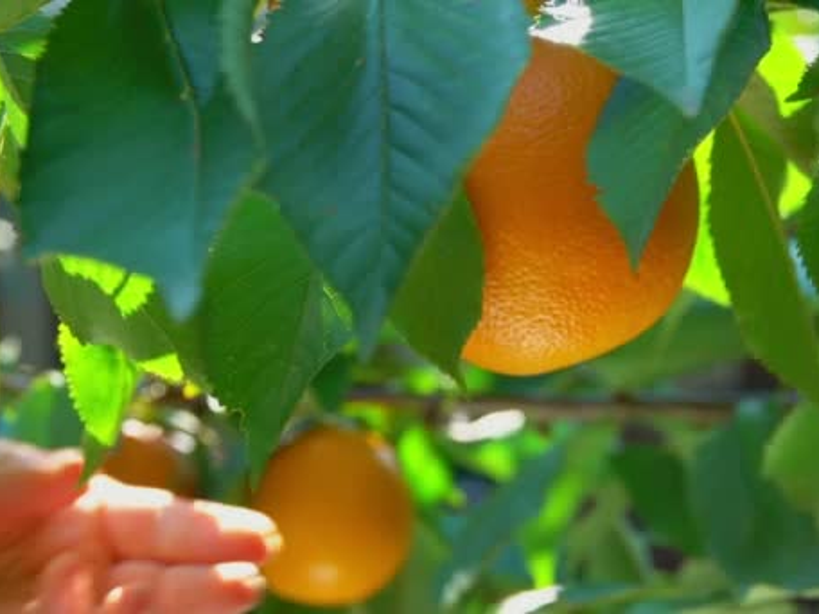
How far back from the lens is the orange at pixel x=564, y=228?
56.1 centimeters.
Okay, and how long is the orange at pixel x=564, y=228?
I'd guess 7.8 centimeters.
